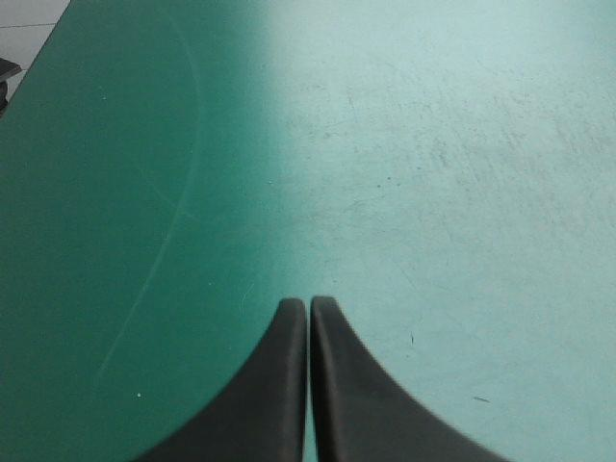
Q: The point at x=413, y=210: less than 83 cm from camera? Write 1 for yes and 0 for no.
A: 1
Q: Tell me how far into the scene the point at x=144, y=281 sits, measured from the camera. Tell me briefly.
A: I'd say 34.6 cm.
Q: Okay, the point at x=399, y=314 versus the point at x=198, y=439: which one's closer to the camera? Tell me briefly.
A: The point at x=198, y=439 is nearer the lens.
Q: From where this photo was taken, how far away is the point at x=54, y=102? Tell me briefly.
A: About 49.9 cm from the camera.
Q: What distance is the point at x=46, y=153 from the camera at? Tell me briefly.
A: 44.4 cm, roughly.
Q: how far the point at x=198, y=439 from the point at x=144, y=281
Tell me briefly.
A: Close to 30.2 cm.
